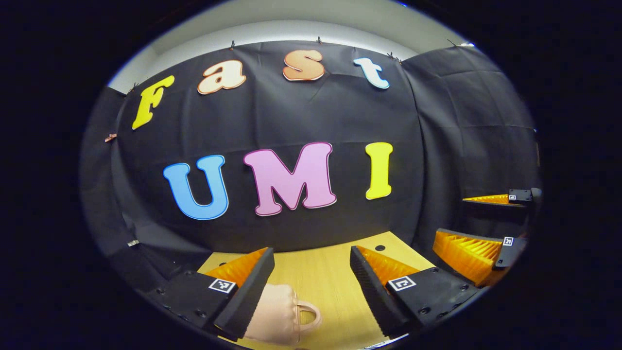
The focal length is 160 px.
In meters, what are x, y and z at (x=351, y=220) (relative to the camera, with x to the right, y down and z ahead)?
(0.195, 0.232, 0.689)

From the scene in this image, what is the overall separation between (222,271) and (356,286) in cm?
54.5

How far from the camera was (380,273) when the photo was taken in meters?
0.075

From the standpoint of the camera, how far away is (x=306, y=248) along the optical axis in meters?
0.690

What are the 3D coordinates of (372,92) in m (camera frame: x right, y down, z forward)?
(0.298, -0.461, 0.598)

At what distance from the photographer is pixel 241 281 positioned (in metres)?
0.069

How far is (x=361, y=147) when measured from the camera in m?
0.637

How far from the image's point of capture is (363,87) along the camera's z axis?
1.939ft

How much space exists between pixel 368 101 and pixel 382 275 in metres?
0.747

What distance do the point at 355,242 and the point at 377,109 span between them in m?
0.746

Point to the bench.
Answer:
[326,282]

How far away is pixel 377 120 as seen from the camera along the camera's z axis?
2.042 ft

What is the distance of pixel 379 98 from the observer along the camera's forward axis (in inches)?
23.84

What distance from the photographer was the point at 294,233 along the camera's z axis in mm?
671
